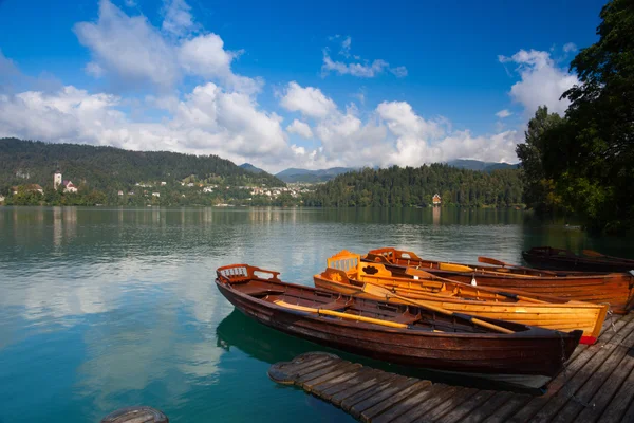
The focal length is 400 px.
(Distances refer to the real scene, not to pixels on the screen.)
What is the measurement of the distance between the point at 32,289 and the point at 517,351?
22.8 meters

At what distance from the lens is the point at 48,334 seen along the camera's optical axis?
1422cm

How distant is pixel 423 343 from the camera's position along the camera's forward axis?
30.3 ft

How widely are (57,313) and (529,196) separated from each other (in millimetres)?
70824

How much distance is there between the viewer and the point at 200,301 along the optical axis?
1880 centimetres

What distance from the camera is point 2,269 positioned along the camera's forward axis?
84.9ft

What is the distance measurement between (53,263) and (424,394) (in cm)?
2886

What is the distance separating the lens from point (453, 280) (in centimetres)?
1523

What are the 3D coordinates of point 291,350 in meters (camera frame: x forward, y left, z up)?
(12.64, 0.83, -4.45)

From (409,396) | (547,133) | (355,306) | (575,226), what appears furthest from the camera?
(575,226)

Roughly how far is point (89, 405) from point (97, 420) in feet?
2.62

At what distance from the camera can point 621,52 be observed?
72.4 ft

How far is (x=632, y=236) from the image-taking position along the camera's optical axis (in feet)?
137

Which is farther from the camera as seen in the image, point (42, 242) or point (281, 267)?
point (42, 242)

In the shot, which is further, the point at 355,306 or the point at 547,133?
the point at 547,133

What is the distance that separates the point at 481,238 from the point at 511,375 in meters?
42.1

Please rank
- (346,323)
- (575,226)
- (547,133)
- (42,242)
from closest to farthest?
(346,323) < (547,133) < (42,242) < (575,226)

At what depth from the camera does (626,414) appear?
7.21 metres

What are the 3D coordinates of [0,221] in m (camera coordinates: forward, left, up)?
(68.88, 55.18, -1.75)

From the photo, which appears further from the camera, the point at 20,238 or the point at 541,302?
the point at 20,238

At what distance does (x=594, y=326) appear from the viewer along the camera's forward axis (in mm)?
10078

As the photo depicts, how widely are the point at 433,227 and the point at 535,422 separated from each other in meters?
60.9

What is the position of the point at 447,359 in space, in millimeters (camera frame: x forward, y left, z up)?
(9117, -3012, -3402)
